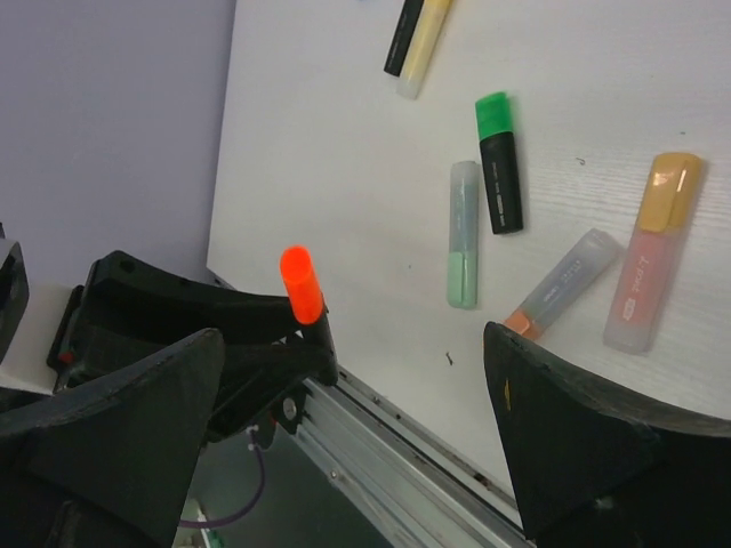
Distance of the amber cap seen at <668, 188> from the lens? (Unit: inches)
About 9.5 inches.
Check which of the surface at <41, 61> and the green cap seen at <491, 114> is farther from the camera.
Farther: the surface at <41, 61>
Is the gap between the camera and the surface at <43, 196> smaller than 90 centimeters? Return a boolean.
true
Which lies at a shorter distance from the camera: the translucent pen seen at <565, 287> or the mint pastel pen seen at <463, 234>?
The translucent pen is nearer the lens.
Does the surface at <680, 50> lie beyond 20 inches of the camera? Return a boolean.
false
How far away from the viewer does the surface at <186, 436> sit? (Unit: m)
It's roughly 0.119 meters from the lens.
